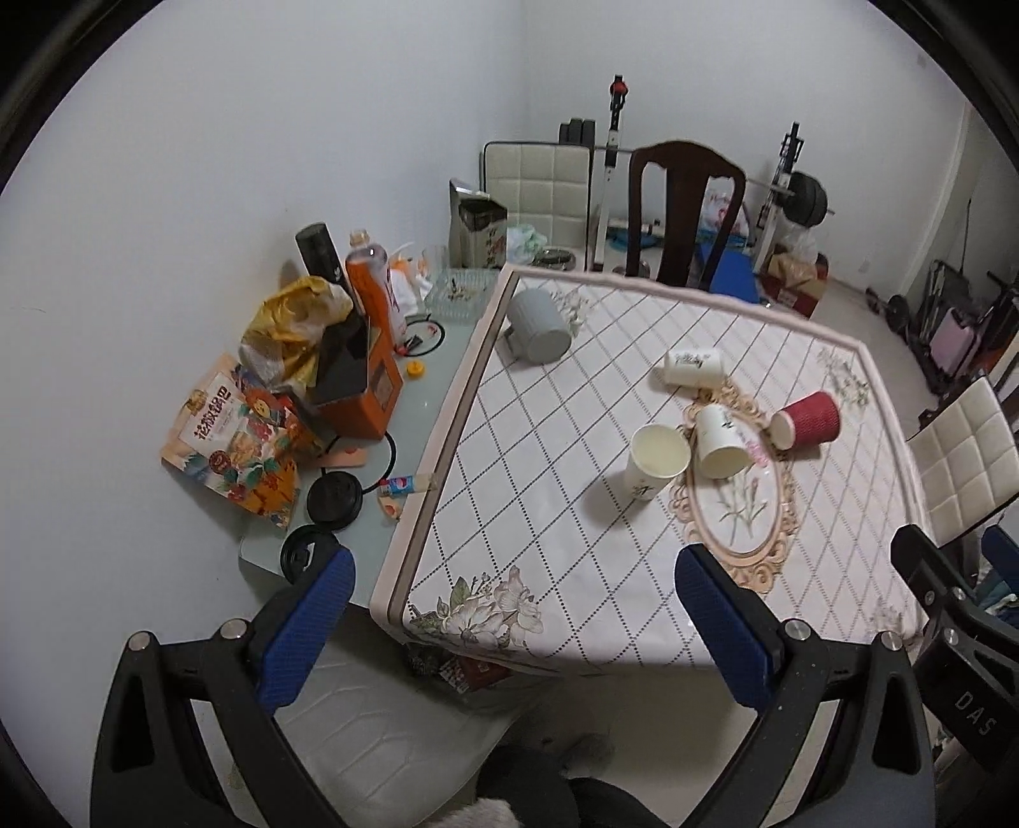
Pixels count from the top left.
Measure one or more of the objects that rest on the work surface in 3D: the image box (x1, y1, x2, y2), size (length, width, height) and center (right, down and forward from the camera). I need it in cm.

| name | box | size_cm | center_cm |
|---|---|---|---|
| white paper cup | [624, 424, 691, 501] | [7.3, 6.6, 8.9] | [17.9, 6.8, 46.5] |
| white paper cup | [696, 404, 752, 479] | [9.5, 7.2, 7.0] | [28.6, 3.8, 49.2] |
| white paper cup | [660, 348, 725, 389] | [9.6, 4.4, 6.6] | [28.8, -6.3, 57.0] |
| gray cup | [506, 289, 572, 364] | [10.1, 7.8, 8.3] | [4.1, -13.5, 62.8] |

